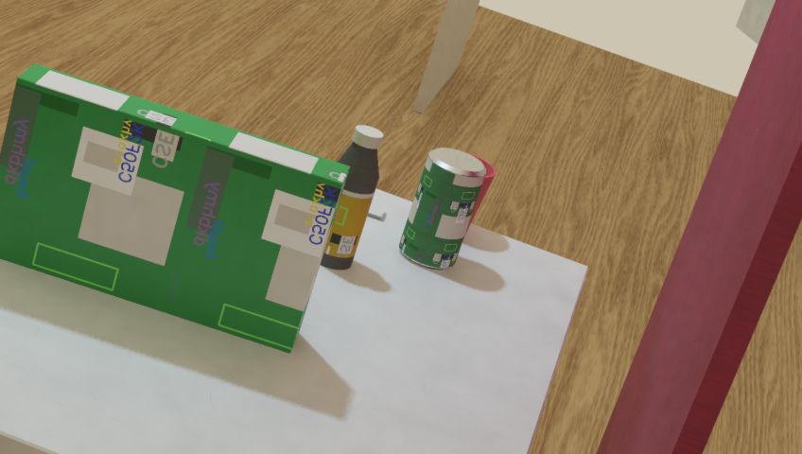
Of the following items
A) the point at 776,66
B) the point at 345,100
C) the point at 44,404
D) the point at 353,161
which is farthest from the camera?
the point at 345,100

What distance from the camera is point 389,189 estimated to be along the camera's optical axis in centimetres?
451.5

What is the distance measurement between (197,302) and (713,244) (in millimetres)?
481

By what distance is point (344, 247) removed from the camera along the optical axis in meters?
1.841

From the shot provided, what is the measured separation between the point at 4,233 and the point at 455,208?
0.501m

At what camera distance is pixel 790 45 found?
1.526 meters

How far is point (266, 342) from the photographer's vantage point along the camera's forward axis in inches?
64.87

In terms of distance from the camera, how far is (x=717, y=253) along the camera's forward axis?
1491 mm

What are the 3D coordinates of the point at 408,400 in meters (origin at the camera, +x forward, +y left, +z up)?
(1.635, -0.007, -0.163)

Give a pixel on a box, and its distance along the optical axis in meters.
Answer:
(164, 206), 1.610 meters

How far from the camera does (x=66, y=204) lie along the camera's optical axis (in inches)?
63.82

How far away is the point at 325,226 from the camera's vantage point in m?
1.598

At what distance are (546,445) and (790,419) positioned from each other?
74.6cm

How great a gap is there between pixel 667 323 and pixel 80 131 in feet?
2.029

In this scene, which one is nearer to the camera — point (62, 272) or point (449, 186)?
point (62, 272)

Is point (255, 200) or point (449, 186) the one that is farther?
point (449, 186)

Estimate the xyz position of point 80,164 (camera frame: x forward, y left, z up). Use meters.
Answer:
(1.605, 0.294, 0.058)

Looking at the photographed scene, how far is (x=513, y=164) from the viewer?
4.973 meters
